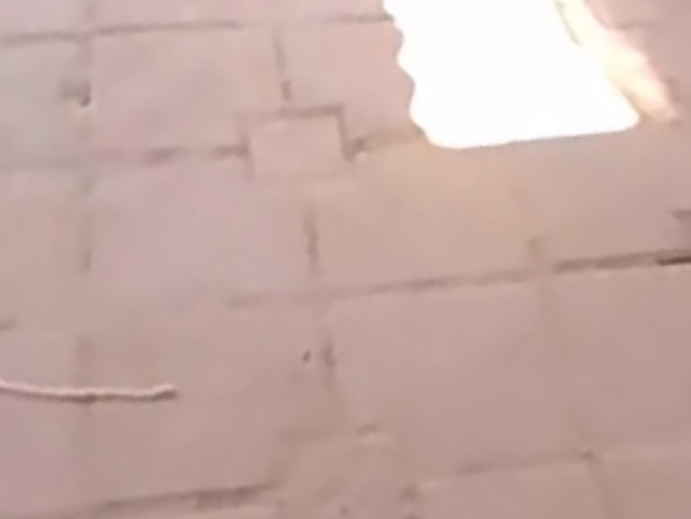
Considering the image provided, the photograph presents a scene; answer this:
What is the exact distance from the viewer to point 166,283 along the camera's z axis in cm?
129.8

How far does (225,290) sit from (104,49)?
0.401 meters

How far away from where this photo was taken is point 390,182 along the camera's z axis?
1.425 metres

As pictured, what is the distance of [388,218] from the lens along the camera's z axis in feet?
4.552

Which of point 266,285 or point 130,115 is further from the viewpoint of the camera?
point 130,115

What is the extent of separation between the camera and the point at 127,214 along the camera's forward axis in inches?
53.93

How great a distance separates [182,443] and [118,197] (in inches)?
12.06

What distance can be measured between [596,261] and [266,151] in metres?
0.353

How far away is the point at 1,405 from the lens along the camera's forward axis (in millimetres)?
1204

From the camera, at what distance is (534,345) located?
4.100 ft

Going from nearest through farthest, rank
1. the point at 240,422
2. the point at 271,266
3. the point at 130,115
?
the point at 240,422 < the point at 271,266 < the point at 130,115

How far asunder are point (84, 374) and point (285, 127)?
376mm

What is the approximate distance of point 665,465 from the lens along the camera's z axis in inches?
46.13

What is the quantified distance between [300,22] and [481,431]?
621 mm

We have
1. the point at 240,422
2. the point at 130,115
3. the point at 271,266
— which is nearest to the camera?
the point at 240,422

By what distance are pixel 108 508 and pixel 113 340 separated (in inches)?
6.58

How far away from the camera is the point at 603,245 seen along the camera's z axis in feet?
4.473

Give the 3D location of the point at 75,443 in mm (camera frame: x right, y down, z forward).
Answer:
(-214, 146, 1175)

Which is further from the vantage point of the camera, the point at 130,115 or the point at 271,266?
the point at 130,115

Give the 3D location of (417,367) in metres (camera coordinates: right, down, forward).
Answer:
(0.062, 0.091, 1.231)

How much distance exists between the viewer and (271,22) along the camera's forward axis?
5.308 ft

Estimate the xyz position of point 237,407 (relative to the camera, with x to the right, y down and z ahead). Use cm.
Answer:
(-8.7, 12.1, 120.2)
